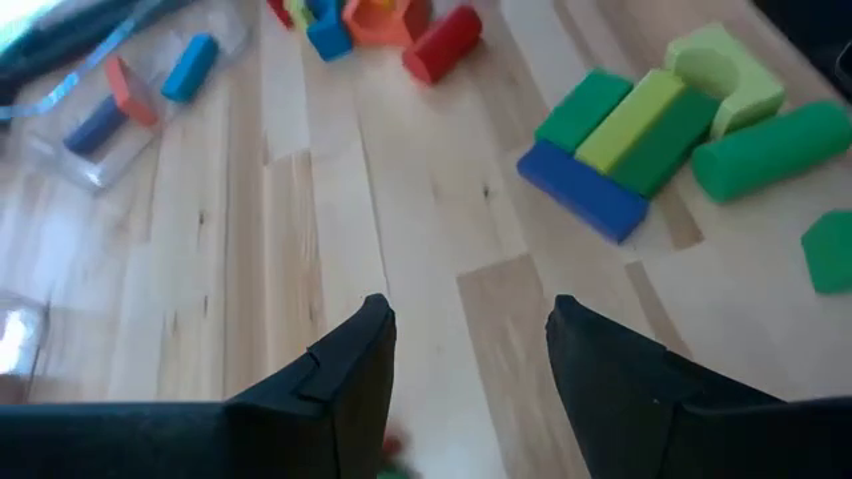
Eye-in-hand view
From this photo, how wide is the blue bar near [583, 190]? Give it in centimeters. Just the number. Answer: 2.6
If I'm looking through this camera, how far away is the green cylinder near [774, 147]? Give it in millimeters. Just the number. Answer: 208
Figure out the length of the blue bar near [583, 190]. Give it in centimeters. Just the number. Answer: 7.7
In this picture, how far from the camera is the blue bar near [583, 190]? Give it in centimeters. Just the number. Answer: 24.1
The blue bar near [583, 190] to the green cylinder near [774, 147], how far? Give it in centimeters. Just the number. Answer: 9.0
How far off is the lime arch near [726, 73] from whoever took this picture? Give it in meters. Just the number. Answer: 0.235
